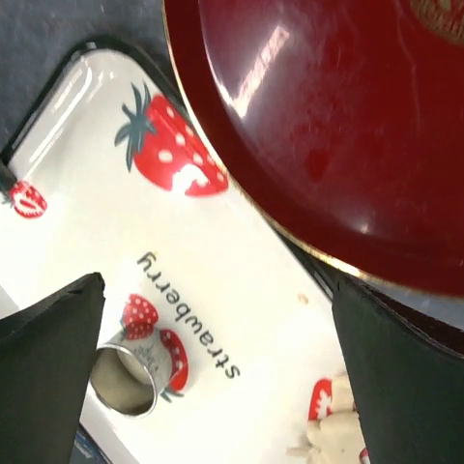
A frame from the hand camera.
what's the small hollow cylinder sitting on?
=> the white strawberry-print tray
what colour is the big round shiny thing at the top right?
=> It's deep red with a gold rim.
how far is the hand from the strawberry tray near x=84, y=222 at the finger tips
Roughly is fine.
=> roughly 19 centimeters
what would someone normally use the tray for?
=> serving or carrying food
